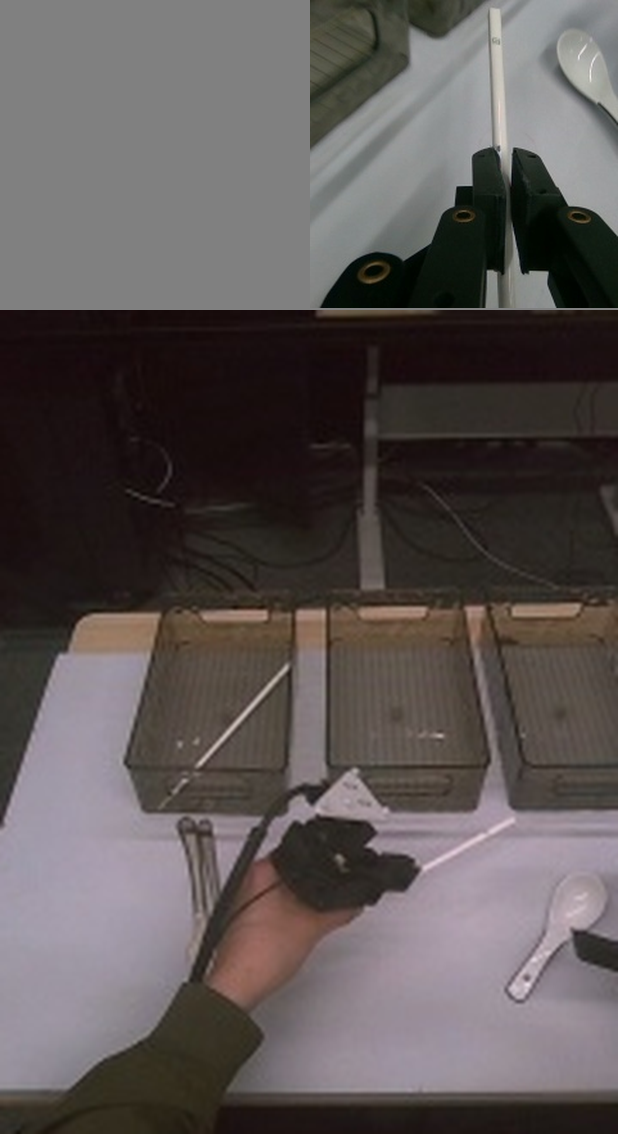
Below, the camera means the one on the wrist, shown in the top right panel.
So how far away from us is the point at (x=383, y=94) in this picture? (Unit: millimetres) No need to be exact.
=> 191 millimetres
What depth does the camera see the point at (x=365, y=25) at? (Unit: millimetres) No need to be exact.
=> 148 millimetres
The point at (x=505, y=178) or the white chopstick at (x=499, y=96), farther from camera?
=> the white chopstick at (x=499, y=96)
